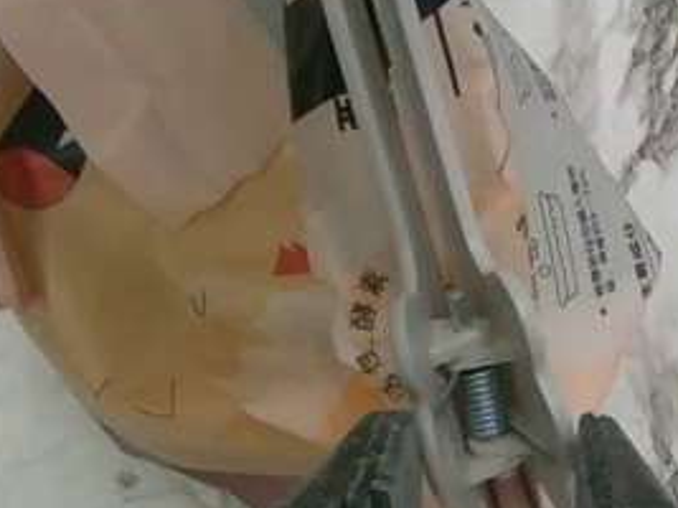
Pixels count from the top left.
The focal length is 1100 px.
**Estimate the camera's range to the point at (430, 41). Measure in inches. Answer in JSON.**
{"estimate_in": 7.0}

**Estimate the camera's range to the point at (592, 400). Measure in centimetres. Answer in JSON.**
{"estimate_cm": 24.1}

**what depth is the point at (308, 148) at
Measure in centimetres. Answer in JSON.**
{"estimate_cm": 19.0}

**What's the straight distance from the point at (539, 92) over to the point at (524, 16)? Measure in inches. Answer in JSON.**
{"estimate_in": 4.4}

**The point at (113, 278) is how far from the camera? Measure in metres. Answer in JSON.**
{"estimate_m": 0.226}

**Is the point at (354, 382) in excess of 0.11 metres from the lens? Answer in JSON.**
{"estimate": true}

